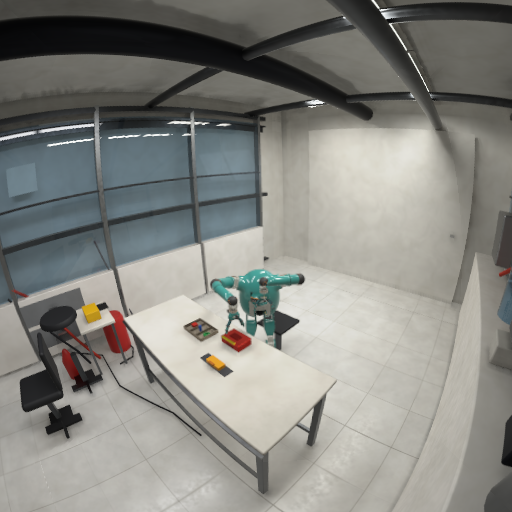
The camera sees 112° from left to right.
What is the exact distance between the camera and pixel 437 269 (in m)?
3.789

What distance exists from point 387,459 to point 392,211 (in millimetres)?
3845

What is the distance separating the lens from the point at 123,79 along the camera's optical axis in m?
2.453

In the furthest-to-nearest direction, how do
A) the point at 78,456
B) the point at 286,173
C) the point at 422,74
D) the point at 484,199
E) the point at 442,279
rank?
the point at 286,173
the point at 442,279
the point at 484,199
the point at 422,74
the point at 78,456

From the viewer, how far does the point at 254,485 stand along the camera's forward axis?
1.471 metres

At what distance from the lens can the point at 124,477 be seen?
141.1 cm

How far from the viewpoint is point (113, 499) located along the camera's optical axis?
46.74 inches

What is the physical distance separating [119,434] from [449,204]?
5311 millimetres

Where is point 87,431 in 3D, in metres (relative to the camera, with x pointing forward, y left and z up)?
(1.774, 1.639, -1.707)

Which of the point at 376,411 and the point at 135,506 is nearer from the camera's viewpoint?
the point at 135,506

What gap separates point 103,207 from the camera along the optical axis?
2.989 meters

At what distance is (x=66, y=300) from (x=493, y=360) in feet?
14.121

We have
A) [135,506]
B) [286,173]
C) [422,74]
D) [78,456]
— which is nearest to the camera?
[135,506]

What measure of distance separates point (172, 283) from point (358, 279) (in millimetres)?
3489

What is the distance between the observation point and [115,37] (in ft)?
3.480

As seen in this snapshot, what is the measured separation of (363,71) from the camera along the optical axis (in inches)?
99.89

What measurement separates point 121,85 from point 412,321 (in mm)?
5337

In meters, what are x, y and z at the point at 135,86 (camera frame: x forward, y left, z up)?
(2.803, 1.649, 2.320)

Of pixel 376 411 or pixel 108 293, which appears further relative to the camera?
pixel 108 293

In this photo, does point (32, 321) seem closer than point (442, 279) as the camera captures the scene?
Yes

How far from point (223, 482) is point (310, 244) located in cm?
481.8

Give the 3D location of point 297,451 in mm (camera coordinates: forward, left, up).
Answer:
(1764, -350, -1647)

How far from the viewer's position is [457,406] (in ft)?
3.826
